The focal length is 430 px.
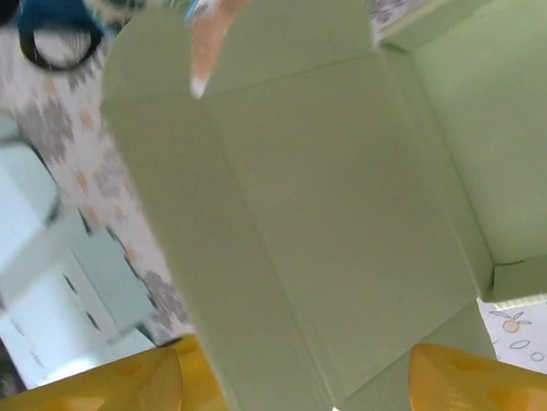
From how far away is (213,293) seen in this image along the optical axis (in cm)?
15.0

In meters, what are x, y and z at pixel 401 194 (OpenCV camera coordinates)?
(0.062, -0.006, 0.203)

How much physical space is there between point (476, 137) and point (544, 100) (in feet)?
0.123

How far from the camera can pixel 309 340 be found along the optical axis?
167 millimetres

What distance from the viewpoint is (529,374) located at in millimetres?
72

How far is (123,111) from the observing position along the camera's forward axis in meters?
0.146

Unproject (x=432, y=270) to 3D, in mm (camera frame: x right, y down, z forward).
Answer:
(78, 32, 205)

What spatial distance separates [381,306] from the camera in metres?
0.186

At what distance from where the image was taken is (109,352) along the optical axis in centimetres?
44.6

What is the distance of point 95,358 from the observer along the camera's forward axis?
45.6cm

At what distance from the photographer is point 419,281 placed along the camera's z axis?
0.655ft

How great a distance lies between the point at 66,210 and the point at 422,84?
37.5cm

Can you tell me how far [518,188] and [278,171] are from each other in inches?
5.80

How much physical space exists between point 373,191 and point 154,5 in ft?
0.732

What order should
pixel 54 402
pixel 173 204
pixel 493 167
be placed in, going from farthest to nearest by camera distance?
pixel 493 167, pixel 173 204, pixel 54 402

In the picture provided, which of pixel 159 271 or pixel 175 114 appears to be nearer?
pixel 175 114

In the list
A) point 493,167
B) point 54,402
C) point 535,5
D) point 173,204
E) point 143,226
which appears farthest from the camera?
point 143,226

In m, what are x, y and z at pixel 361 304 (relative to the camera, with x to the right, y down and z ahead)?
(0.038, 0.043, 0.182)

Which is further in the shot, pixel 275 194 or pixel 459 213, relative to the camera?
pixel 459 213

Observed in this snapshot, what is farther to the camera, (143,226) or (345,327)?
(143,226)

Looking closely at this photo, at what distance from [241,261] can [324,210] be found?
0.044 metres

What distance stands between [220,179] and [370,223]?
7.3 centimetres

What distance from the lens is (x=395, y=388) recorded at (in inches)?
7.08
